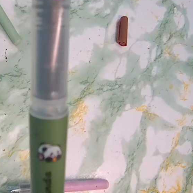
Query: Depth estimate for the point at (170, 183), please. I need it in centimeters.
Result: roughly 35.2 centimeters
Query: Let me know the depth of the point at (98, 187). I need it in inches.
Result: roughly 11.0 inches
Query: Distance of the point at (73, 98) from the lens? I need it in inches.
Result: roughly 11.5 inches
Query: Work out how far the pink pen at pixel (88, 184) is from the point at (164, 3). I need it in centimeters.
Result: roughly 30.4 centimeters
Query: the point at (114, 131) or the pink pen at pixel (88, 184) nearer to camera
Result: the pink pen at pixel (88, 184)
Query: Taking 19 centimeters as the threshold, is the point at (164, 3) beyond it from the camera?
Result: yes
